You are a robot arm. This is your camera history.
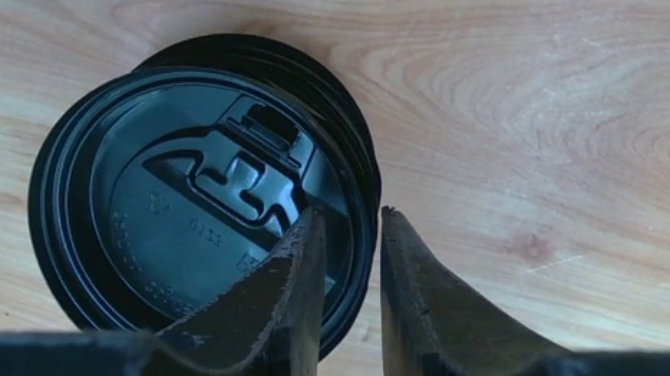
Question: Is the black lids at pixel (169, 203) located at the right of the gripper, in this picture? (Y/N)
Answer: N

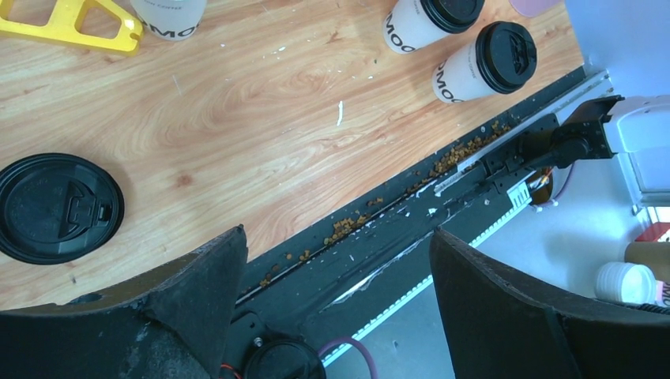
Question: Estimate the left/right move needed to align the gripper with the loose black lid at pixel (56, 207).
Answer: Left: 24.1 centimeters

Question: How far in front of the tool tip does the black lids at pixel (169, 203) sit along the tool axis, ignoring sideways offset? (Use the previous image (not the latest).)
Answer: Approx. 1.4 centimeters

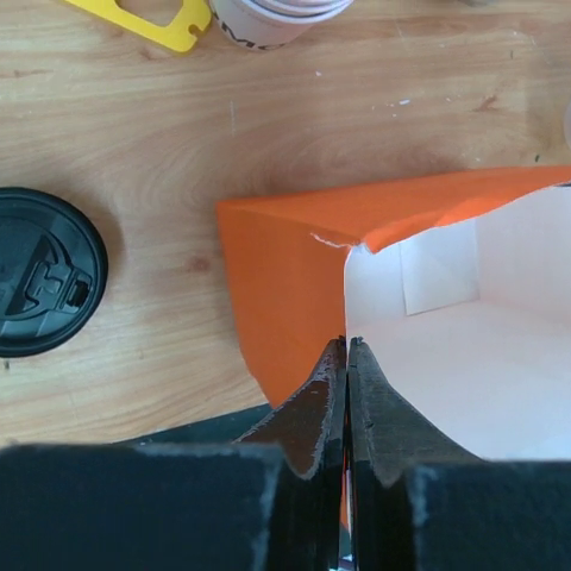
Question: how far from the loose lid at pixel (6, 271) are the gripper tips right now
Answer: Approx. 23.9 centimeters

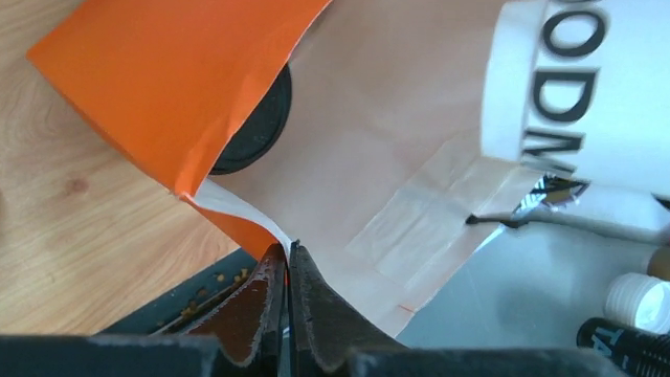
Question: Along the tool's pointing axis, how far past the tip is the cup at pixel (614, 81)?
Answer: Approx. 3.7 centimeters

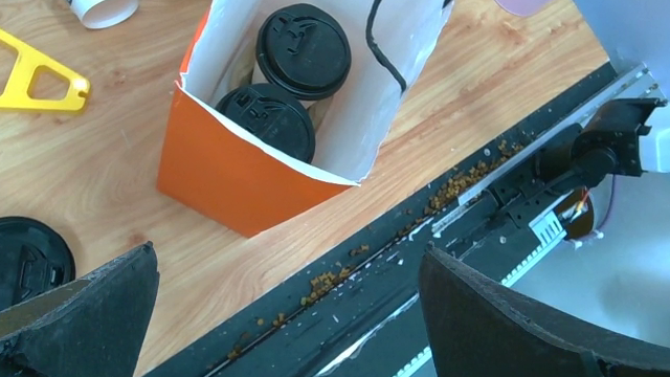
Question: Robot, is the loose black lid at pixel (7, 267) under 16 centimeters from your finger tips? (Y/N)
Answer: N

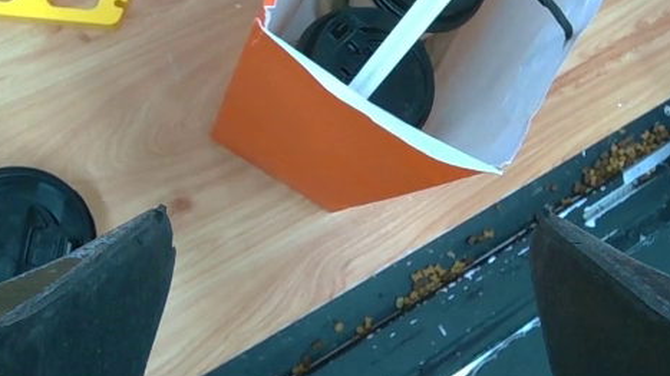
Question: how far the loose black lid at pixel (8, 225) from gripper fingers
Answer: Approx. 31.4 centimeters

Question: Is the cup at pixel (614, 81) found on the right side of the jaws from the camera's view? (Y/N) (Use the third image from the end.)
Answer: Y

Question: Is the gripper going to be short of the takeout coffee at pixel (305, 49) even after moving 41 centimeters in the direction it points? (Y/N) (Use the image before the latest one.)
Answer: N

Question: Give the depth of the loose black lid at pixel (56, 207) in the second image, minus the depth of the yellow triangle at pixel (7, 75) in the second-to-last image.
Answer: -15.2 centimeters

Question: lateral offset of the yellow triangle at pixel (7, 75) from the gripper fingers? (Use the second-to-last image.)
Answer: Left: 27.8 centimeters

